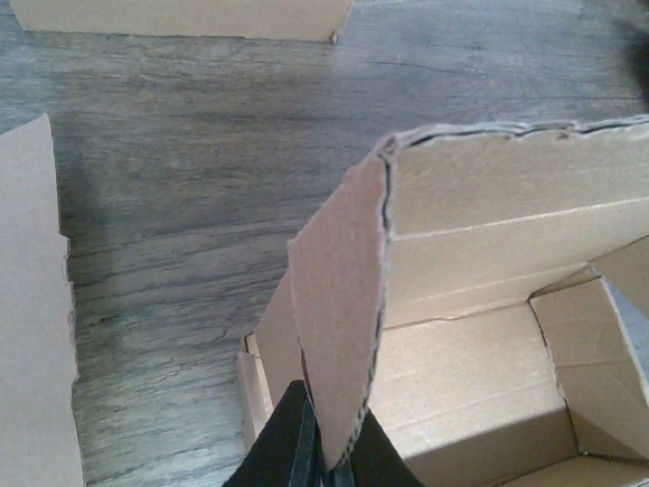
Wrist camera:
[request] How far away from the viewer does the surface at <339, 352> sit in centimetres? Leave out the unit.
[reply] 7.2
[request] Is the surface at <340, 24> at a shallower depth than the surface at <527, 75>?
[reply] Yes.
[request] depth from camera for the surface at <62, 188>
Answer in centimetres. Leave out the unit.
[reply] 21.3
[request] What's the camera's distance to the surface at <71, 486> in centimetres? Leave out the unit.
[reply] 15.1
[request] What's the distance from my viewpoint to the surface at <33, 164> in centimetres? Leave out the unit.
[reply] 18.6
